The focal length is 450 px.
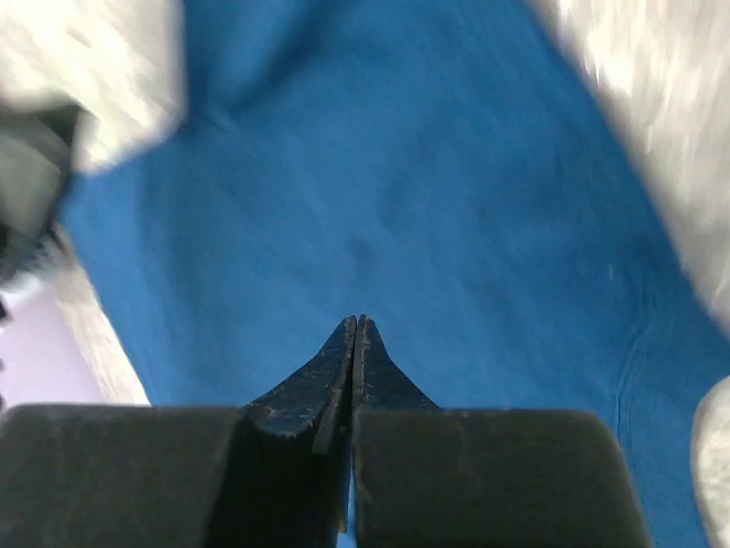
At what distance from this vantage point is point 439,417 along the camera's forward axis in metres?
0.033

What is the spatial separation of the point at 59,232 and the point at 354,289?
0.509 meters

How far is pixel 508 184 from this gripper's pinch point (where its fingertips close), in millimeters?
75

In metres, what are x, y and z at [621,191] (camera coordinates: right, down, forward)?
(0.077, -0.025, 0.140)

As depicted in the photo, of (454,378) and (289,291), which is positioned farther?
(289,291)

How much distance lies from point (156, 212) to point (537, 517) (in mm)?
380

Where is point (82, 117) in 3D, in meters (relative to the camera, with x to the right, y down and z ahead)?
(-0.138, -0.073, 0.210)

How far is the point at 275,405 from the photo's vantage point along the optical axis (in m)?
0.078

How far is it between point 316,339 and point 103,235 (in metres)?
0.315

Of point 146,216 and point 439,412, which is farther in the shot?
point 146,216

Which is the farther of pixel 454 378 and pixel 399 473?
pixel 454 378

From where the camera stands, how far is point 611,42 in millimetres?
126

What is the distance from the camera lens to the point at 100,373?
0.770 m

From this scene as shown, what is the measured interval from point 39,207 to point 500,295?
223 mm

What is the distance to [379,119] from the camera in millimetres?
186

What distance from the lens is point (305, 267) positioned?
0.261 metres

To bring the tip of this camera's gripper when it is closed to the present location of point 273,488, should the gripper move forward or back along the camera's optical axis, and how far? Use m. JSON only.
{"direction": "back", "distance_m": 0.103}

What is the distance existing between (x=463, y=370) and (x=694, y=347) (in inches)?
3.78

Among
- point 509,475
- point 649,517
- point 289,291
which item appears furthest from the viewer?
point 289,291

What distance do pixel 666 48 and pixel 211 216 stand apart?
261 mm

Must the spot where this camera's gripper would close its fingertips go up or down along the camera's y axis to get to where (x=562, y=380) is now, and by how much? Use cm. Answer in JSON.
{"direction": "down", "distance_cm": 2.6}

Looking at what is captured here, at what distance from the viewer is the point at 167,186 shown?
1.065ft

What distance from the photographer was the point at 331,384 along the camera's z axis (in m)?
0.090

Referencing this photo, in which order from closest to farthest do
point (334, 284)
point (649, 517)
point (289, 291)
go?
point (649, 517)
point (334, 284)
point (289, 291)

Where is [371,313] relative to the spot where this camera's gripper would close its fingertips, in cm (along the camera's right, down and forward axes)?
(0.4, 0.4, 9.1)

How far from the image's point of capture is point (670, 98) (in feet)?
0.404

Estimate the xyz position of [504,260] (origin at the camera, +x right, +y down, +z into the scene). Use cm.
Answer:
(5.1, -0.4, 17.5)
